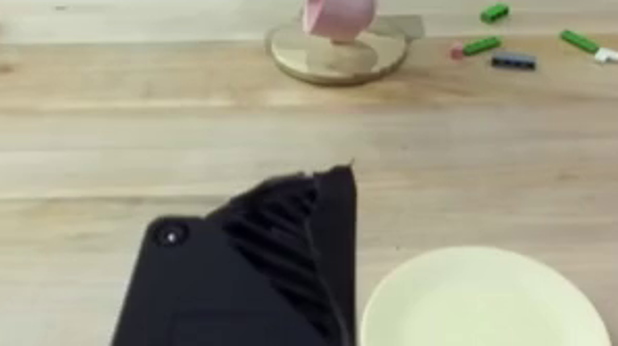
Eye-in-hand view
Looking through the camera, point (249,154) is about 479 mm away.
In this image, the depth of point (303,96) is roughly 529 mm.
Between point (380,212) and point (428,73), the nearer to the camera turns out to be point (380,212).
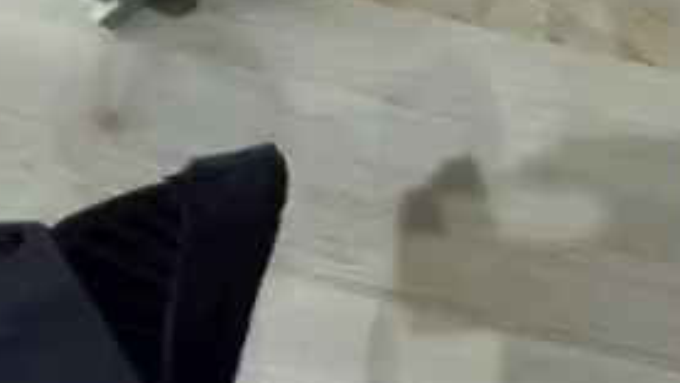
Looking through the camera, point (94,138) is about 454 mm away.
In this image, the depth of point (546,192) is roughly 417 mm.
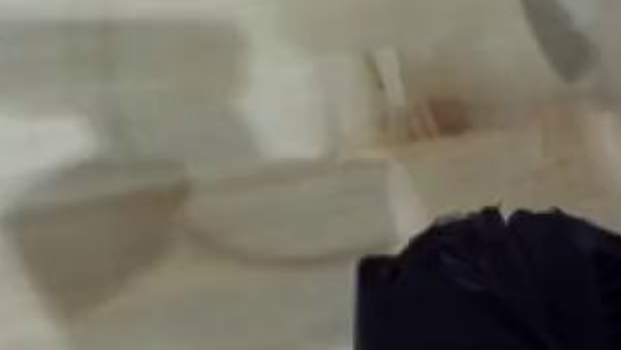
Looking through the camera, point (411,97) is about 340 mm away.
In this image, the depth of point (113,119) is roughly 298 mm.
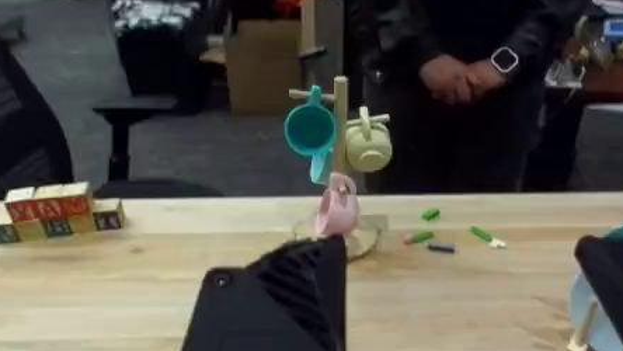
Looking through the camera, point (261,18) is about 3784 mm away.
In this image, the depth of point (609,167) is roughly 2482 mm.
